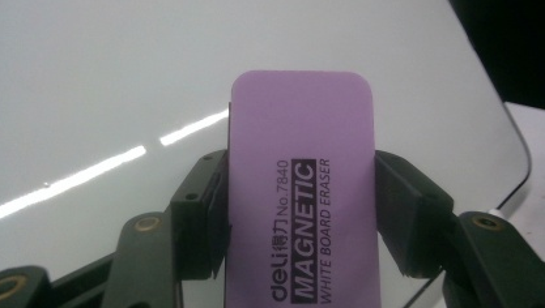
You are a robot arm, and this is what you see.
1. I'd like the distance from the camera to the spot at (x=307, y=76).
0.10 m
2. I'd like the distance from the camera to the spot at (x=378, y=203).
0.09 m
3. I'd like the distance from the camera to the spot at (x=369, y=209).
0.09 m
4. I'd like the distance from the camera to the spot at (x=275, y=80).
0.10 m
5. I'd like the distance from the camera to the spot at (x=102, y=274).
0.07 m
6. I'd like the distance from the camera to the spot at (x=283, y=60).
0.19 m
